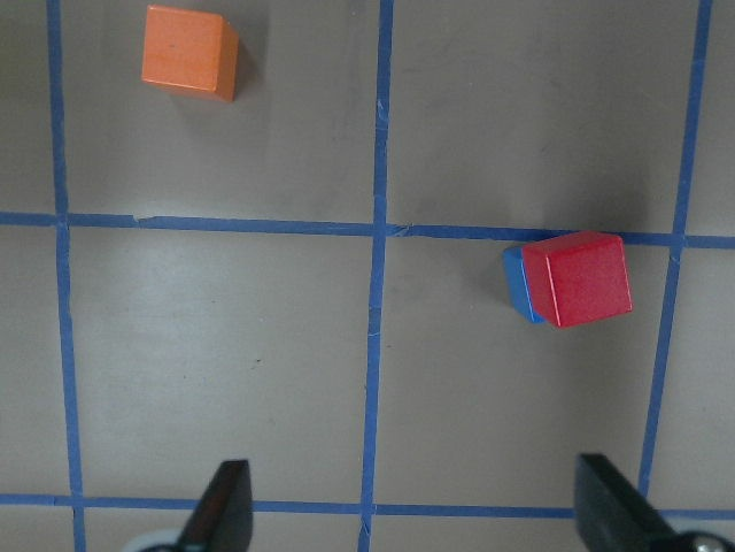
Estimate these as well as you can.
Input: Relative to the gripper, where exactly is the red block: left/right, above/below, ahead/behind? A rough figure will do. Reply in plain English.
Output: 119 millimetres right, 45 millimetres up and 183 millimetres forward in the gripper frame.
